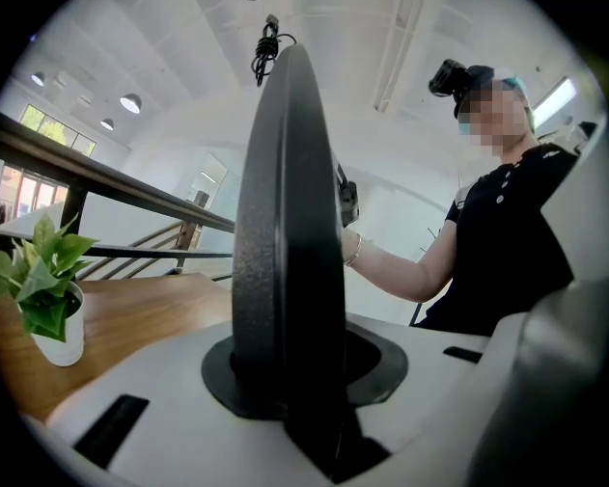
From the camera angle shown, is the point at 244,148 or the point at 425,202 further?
the point at 244,148

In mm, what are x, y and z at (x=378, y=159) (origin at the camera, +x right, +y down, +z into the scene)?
(997, -1116, 1662)

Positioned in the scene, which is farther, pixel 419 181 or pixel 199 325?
pixel 419 181

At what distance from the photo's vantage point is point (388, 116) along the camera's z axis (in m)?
1.66

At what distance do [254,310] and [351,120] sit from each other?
8.659ft

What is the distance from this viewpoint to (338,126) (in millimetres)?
1763

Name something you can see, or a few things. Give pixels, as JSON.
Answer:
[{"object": "white pot", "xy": [68, 350]}, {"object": "keyboard", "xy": [284, 237]}]

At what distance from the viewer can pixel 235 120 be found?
1.92 m

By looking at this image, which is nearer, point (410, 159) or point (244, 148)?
point (410, 159)

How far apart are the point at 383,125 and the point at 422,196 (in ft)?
3.97

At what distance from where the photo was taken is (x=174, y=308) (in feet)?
0.98

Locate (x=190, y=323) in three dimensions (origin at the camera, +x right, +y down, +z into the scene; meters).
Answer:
(-0.288, 0.207, 0.287)

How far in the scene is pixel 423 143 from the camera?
156.0 centimetres

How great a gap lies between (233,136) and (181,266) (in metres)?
2.29

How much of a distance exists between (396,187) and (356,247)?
1.93m

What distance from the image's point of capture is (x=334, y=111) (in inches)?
70.33

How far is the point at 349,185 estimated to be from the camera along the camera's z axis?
0.23 m

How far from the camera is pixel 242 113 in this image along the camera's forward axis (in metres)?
1.91
